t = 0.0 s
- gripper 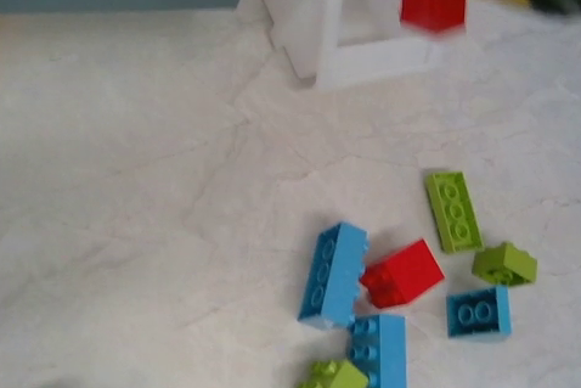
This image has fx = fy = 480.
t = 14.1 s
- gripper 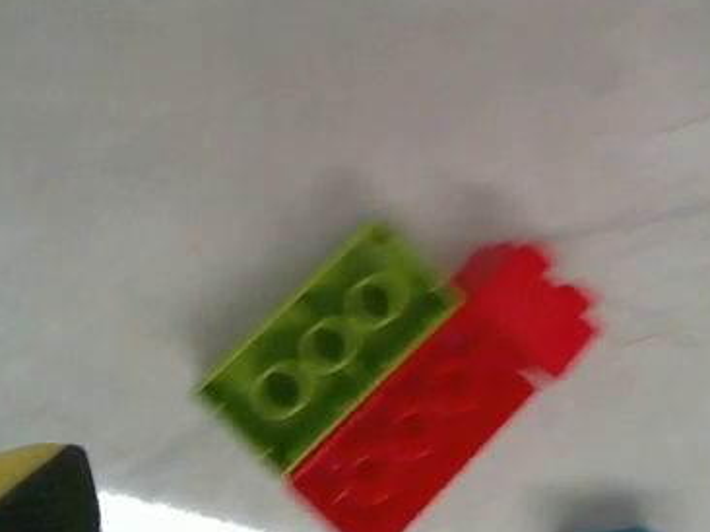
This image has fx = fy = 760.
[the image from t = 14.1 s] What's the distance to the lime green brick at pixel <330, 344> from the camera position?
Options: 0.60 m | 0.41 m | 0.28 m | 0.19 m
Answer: 0.19 m
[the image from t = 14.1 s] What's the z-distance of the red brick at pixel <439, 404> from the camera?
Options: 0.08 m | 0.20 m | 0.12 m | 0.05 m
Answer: 0.20 m
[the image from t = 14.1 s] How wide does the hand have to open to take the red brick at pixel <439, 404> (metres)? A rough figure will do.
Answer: 0.03 m
